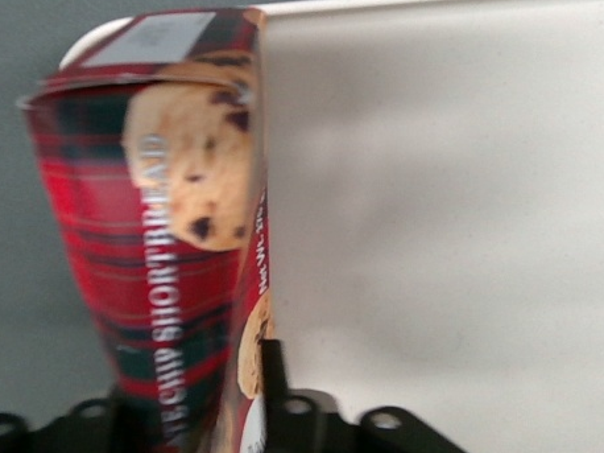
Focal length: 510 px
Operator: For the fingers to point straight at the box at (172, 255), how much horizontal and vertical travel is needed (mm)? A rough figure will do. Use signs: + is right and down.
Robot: -1, -52
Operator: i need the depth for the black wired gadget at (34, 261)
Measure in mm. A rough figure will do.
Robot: not in the image
